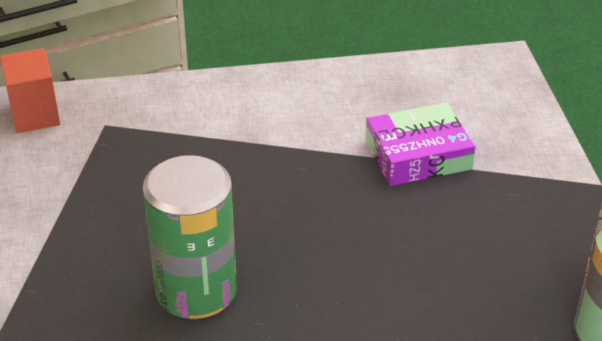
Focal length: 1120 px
pixel 204,226 depth value (metres) = 0.83
the can seen at 191,236 distance from lens (metres) = 0.83
the box seen at 419,143 depth (metres) = 1.01
closer to camera (pixel 64,60 vs the block seen at 30,90) = block seen at 30,90
the can seen at 191,236 / the block seen at 30,90 distance (metres) = 0.30
sensor-to-pixel 232,221 distance (metres) = 0.86
point-to-point distance pixel 204,226–the box seen at 419,143 (metres) = 0.27
